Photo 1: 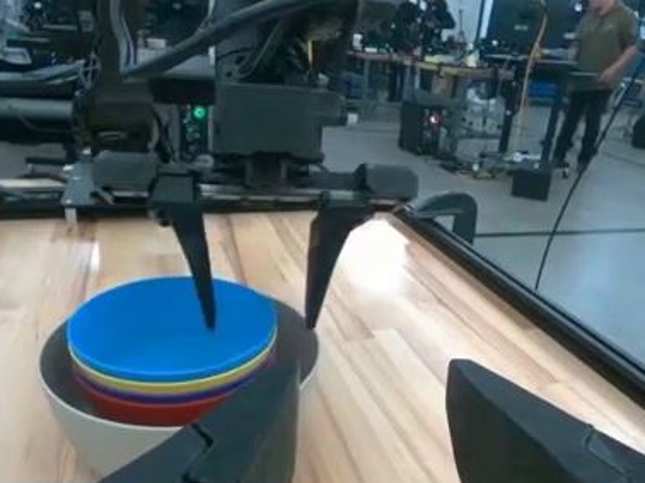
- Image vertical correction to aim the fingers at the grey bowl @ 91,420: Down.
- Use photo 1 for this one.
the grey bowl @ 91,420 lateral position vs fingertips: 12.5 centimeters left.
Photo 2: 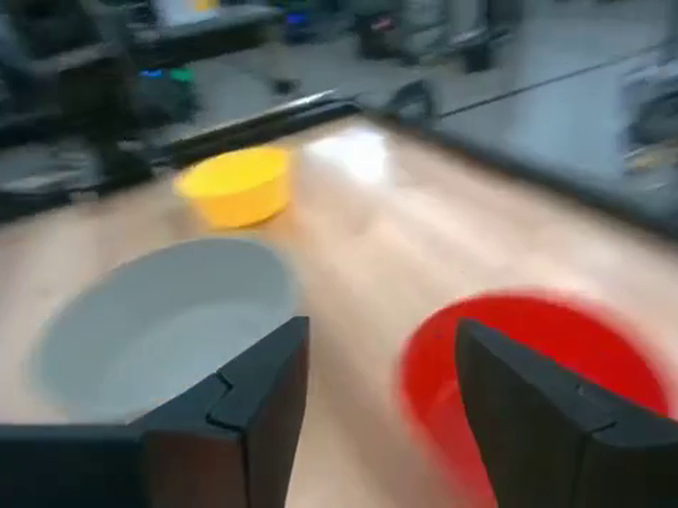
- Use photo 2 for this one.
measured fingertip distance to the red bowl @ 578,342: 17.8 centimeters.
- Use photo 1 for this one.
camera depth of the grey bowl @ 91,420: 26.0 centimeters.
